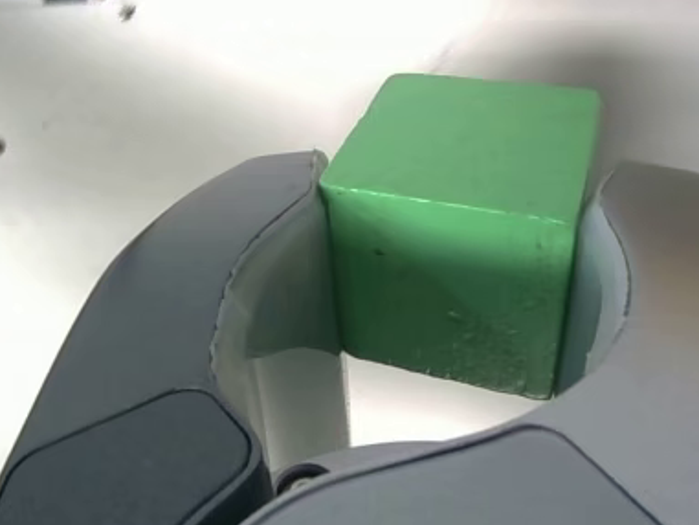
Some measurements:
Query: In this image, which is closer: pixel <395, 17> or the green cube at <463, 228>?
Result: Depth-wise, of pixel <395, 17> and the green cube at <463, 228>, the nearer is the green cube at <463, 228>.
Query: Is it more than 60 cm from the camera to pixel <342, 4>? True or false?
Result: false
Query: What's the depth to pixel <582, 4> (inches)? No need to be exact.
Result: Seen from the camera, pixel <582, 4> lies at a depth of 8 in.
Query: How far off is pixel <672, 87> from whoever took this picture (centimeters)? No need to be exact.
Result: Seen from the camera, pixel <672, 87> lies at a depth of 22 cm.
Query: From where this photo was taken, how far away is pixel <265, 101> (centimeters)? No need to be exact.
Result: Pixel <265, 101> appears at a camera distance of 27 cm.
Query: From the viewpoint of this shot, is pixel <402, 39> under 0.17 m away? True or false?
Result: false
